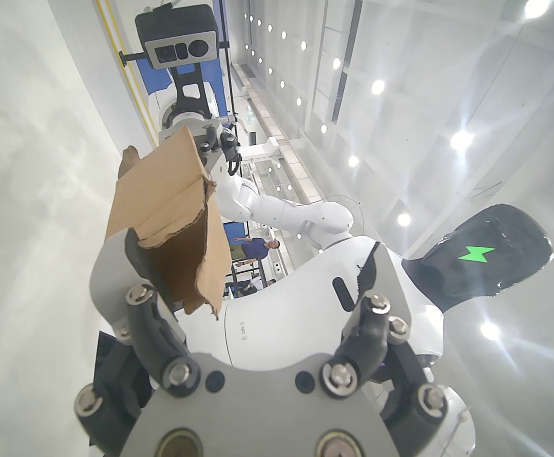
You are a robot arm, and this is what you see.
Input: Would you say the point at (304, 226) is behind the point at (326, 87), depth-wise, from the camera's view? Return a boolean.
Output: false
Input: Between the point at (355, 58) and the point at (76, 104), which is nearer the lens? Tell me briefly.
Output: Looks like the point at (76, 104).
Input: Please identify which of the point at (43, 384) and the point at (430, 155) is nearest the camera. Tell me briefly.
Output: Closer: the point at (43, 384)
